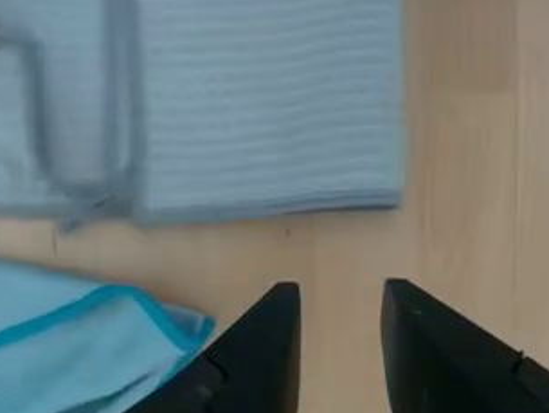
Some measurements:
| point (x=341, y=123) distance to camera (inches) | 10 |
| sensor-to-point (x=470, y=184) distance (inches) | 10 |
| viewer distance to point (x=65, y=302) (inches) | 9 |
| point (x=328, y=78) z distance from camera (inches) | 10 |
